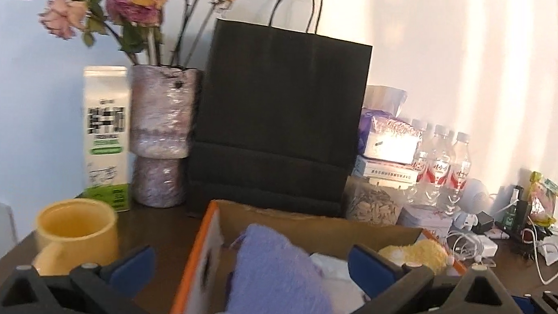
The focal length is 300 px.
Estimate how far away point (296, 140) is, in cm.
47.2
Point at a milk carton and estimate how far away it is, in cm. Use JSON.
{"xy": [106, 102], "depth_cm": 40.6}
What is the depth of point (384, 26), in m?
0.512
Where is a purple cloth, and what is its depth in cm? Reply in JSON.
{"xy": [277, 291], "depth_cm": 26.0}
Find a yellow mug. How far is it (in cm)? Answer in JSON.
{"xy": [61, 246], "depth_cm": 24.6}
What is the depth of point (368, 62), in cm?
42.1
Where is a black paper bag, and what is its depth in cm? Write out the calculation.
Position in the image: (282, 96)
Edge pixels: (197, 112), (357, 136)
Size in the image = √((357 - 197)² + (136 - 112)²) = 162 px
True size ≈ 25.5 cm
Distance = focal length × true size / size in the image = 300 × 25.5 / 162 = 47.2 cm
